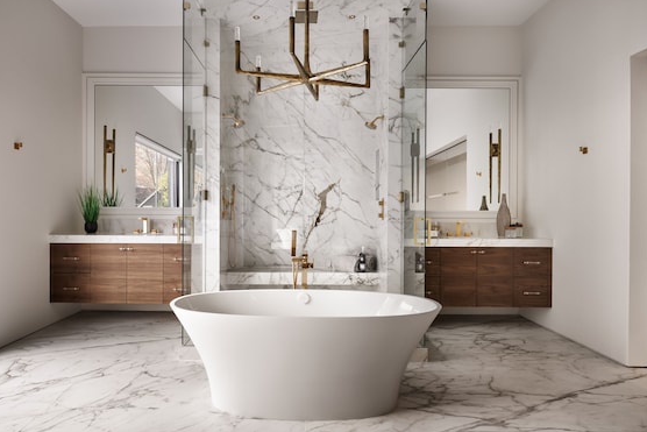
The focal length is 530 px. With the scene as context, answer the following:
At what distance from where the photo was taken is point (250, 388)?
274cm

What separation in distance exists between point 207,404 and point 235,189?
86.9 inches

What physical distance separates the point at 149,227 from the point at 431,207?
2.84 meters

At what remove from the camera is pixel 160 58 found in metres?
5.33

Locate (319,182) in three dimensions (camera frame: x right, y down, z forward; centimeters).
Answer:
(-4, -32, 494)

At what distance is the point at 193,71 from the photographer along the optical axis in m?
3.83

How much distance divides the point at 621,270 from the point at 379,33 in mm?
2511

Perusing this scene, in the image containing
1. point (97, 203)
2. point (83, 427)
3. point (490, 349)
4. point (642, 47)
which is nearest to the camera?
point (83, 427)

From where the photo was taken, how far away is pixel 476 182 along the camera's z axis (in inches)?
208

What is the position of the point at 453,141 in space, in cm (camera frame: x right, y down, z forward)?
(127, -73, 523)

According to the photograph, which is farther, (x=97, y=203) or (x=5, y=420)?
(x=97, y=203)

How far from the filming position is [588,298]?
166 inches

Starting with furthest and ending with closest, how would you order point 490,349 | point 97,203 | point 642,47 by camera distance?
1. point 97,203
2. point 490,349
3. point 642,47

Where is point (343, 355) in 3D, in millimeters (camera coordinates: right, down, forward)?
(102, 706, 2670)

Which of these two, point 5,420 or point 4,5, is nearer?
point 5,420

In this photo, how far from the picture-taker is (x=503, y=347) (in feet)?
13.9

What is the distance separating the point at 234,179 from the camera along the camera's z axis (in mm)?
4675

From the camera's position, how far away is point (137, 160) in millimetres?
5250

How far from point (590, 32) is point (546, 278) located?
82.6 inches

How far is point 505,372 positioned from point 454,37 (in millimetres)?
3364

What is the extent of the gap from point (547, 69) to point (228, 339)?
152 inches

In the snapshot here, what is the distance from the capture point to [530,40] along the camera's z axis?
5.22 m
